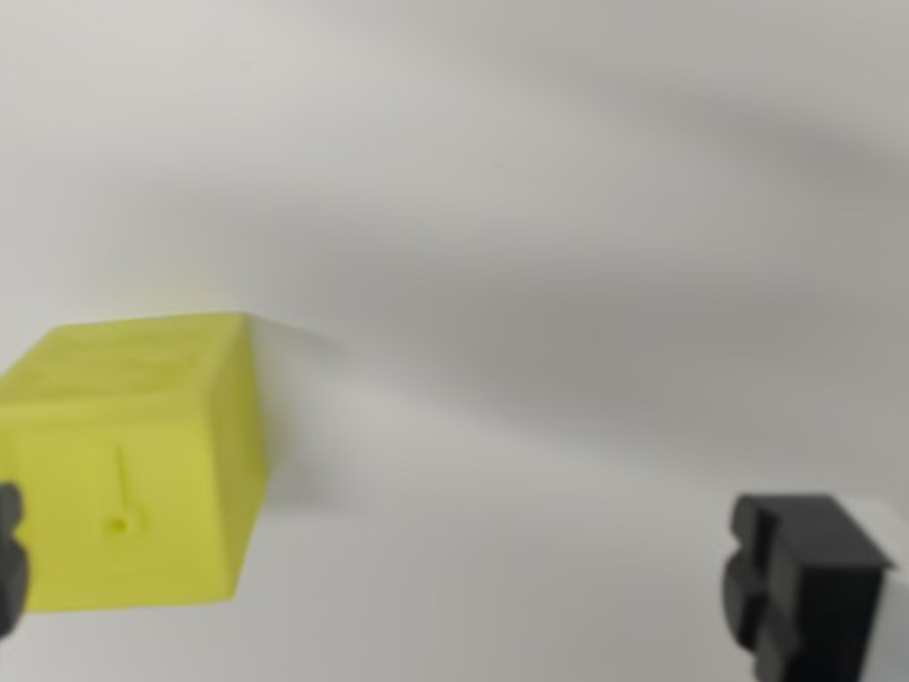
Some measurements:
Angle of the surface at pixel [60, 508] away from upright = 88°
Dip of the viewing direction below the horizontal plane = 69°
